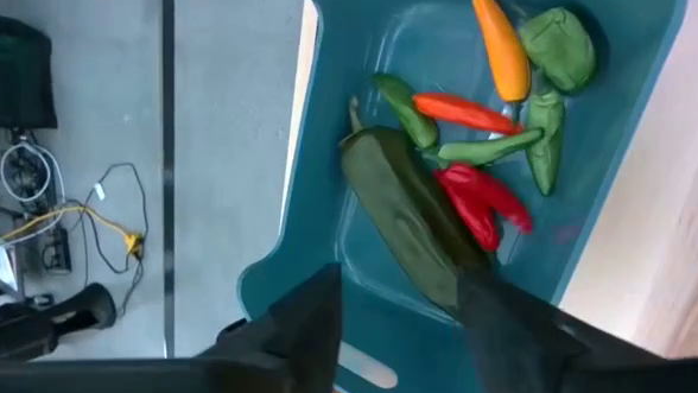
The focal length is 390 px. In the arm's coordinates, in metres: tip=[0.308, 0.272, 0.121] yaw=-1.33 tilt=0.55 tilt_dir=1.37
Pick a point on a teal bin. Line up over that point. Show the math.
Teal bin: pixel (629, 105)
Going straight down, the gripper lands at: (485, 229)
Offset right in the image ~ 0.056 m
Offset up in the image ~ 0.052 m
Image right, in the arm's axes = (cos(yaw), sin(yaw)) = (cos(-1.33), sin(-1.33)) = (0.238, -0.971)
Image up, in the arm's axes = (-sin(yaw), cos(yaw)) = (0.971, 0.238)
Move = offset right * image right + offset up * image up = 0.056 * (0.238, -0.971) + 0.052 * (0.971, 0.238) = (0.064, -0.042) m
Target = tip + move = (0.308, 0.272) + (0.064, -0.042) = (0.372, 0.230) m
Distance to move = sqrt(0.064**2 + (-0.042)**2) = 0.077 m
Lined up already (within 0.02 m)? 0.077 >= 0.02, so no
